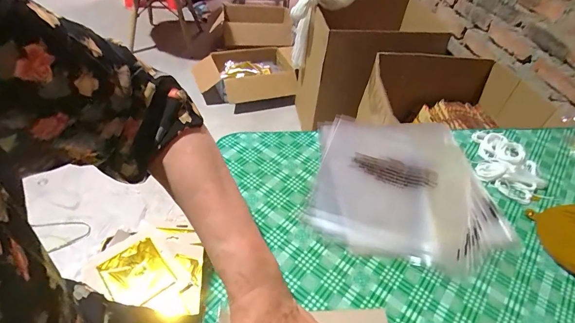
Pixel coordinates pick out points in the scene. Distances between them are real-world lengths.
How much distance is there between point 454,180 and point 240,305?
1.101 ft

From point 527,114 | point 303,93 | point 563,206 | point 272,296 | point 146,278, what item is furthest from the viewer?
point 303,93

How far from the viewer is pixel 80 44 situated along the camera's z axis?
0.267m

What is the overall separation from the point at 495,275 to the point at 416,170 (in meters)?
0.156

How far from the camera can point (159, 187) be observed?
1.243m

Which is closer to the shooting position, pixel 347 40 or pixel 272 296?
pixel 272 296

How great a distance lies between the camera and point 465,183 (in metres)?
0.465

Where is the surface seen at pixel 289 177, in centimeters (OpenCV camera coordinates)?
(0.2, 2.2, 46.1)

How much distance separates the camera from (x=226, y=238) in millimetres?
305

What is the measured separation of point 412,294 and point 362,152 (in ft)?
0.664

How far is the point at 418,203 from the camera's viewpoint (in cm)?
43.9

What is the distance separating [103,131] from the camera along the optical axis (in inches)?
12.10

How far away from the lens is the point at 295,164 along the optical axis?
0.482 m

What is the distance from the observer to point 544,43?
0.940 m

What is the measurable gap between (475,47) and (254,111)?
3.107 feet

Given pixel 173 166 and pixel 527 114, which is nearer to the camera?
pixel 173 166

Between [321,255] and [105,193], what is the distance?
112.0cm

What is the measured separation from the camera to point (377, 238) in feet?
1.316

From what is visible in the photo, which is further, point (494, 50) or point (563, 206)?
point (494, 50)

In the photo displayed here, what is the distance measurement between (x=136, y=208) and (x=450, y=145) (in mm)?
1087

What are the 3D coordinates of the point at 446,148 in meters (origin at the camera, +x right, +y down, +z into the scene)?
(0.238, -0.019, 0.508)

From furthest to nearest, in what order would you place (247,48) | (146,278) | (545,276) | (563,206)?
(247,48), (146,278), (563,206), (545,276)

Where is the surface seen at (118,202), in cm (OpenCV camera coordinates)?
(-62.1, 14.9, 124.4)
